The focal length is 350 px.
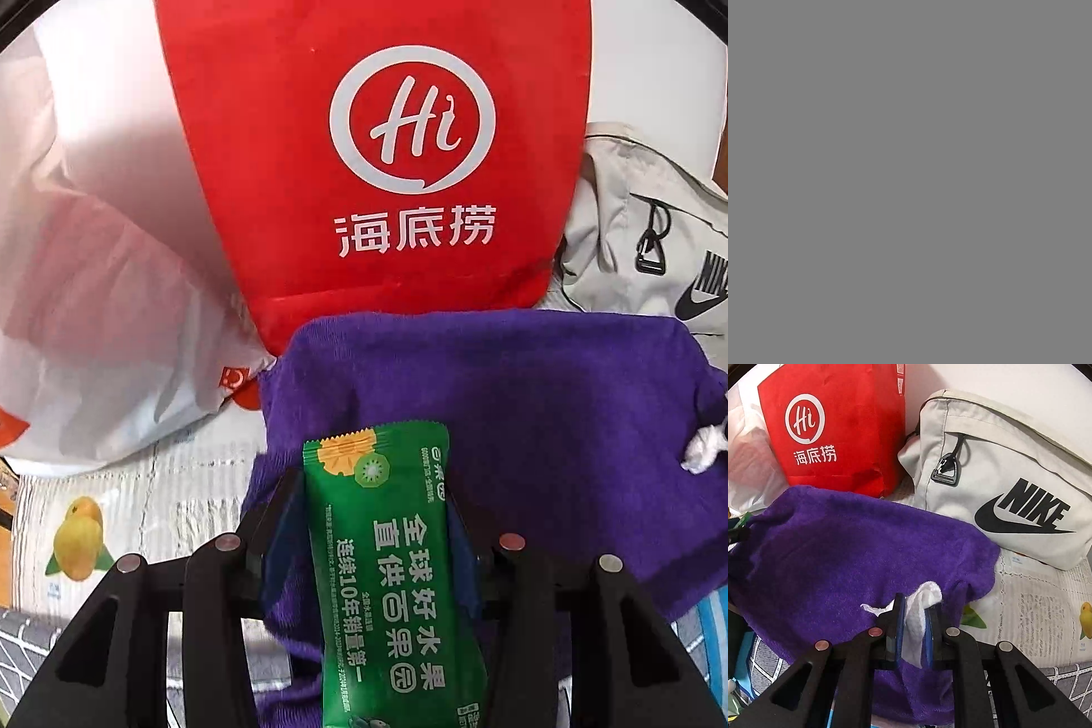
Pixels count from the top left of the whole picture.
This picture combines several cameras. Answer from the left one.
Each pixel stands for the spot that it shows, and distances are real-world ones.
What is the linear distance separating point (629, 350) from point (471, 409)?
15.6 centimetres

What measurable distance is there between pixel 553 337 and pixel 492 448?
3.87 inches

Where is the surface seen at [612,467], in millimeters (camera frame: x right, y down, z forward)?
(159, 63, 171)

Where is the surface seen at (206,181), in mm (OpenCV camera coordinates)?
(-82, -97, 148)

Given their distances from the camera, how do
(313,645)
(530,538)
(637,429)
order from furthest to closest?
(637,429) > (530,538) > (313,645)

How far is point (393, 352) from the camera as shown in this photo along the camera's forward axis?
0.715 ft

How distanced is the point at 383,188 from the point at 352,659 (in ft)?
0.661

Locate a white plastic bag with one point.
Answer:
(55, 268)

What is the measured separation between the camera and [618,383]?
210 mm

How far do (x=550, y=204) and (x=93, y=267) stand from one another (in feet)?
0.860

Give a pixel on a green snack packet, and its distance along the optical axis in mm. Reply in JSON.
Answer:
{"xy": [393, 566], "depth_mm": 84}

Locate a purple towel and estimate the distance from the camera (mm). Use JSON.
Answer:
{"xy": [542, 420], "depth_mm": 197}

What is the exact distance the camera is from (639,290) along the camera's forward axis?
0.214 m

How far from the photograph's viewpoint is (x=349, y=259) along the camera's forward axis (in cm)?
19.9

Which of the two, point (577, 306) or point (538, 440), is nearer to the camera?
point (538, 440)

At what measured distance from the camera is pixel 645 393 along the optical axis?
0.663 feet

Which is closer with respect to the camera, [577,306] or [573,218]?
[573,218]

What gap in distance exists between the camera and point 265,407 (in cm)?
21.4

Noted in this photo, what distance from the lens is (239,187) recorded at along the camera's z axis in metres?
0.155

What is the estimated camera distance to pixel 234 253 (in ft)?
0.613
